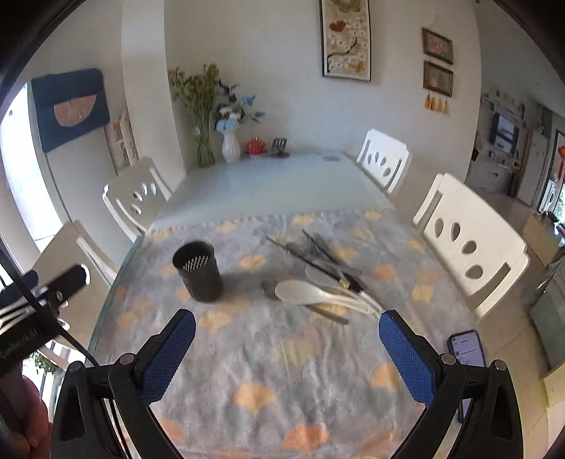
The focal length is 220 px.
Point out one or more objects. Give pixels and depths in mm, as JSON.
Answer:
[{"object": "black perforated metal holder", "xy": [198, 271], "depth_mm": 318}]

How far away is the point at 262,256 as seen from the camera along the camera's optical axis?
1.492 ft

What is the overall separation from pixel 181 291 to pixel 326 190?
1.744 feet

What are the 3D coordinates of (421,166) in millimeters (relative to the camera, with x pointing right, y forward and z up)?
(907, 1153, 556)

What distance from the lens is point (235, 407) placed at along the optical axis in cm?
23.0

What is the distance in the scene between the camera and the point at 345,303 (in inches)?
13.46

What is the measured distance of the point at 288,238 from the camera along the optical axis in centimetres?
49.6

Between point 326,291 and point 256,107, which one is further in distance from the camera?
point 256,107

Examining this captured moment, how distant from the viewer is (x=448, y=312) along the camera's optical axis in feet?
1.02

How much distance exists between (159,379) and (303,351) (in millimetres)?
262

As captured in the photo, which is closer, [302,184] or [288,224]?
[288,224]

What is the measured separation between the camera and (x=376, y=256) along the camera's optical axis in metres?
0.44

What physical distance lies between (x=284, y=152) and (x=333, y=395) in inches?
41.92

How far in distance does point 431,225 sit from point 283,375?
1.801 feet

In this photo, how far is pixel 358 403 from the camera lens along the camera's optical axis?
0.23 meters

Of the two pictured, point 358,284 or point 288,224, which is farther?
point 288,224

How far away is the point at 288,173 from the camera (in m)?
0.82

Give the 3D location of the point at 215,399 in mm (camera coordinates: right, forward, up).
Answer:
(-95, 238, -206)
